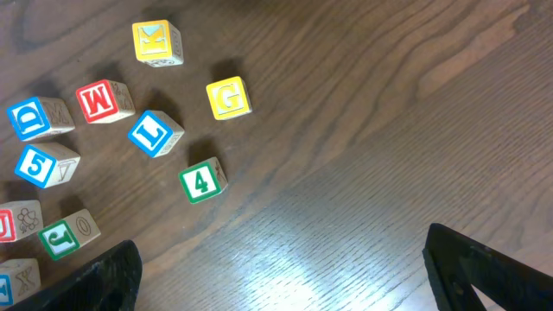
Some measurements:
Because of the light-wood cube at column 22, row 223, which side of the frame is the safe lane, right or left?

right

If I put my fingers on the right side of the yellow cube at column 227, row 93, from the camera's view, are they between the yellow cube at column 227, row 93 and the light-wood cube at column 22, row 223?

no

